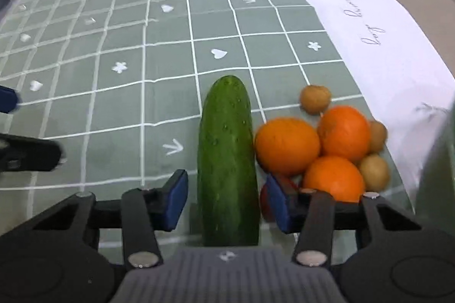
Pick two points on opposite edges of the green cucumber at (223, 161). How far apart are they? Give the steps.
Real size ≈ 3.6 cm
Edge pixels: (197, 164), (254, 159)
Size in the image = sqrt((254 - 197)^2 + (164 - 159)^2) = 57 px
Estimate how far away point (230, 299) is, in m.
0.04
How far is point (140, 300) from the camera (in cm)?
4.2
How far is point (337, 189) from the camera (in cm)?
15.4
